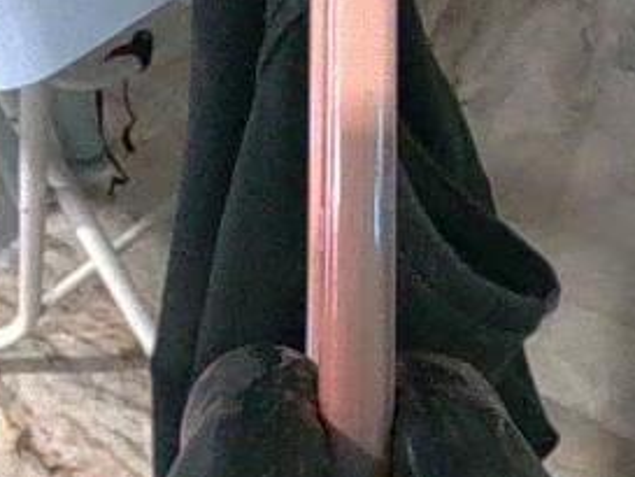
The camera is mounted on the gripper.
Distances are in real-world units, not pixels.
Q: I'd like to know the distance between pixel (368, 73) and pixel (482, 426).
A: 1.4 inches
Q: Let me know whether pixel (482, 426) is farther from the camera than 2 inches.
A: yes
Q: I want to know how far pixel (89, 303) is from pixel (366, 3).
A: 46.7 inches
